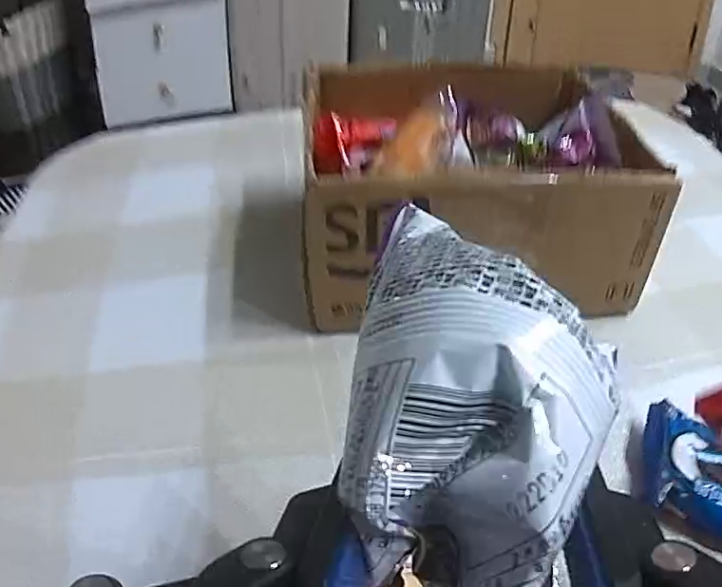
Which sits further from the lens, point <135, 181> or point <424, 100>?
point <135, 181>

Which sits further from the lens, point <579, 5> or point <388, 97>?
point <579, 5>

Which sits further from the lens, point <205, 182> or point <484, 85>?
point <205, 182>

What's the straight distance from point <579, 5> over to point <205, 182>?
96.4 inches

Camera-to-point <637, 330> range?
15.3 inches

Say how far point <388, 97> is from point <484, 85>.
3.0 inches

